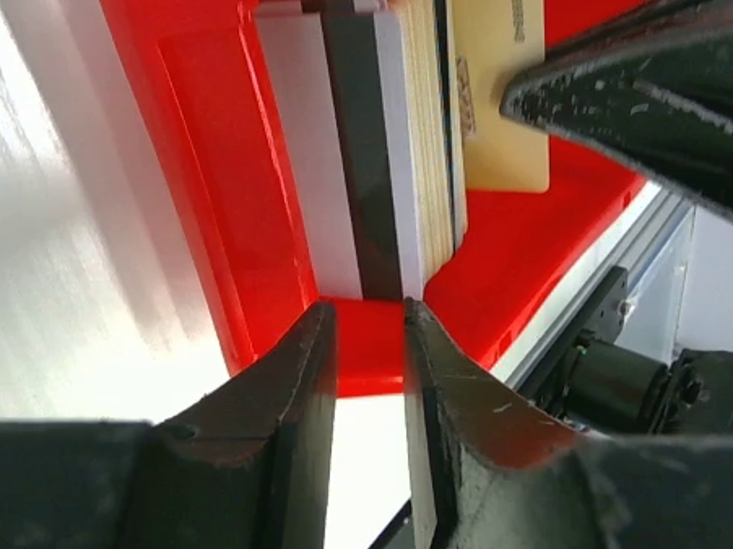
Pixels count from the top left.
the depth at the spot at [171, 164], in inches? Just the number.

5.6

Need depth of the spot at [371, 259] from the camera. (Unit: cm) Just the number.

16.7

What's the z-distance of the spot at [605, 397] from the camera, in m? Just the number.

0.432

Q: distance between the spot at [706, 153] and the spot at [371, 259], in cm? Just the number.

9.3

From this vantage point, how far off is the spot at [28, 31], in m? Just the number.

0.133

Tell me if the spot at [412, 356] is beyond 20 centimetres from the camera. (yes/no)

no

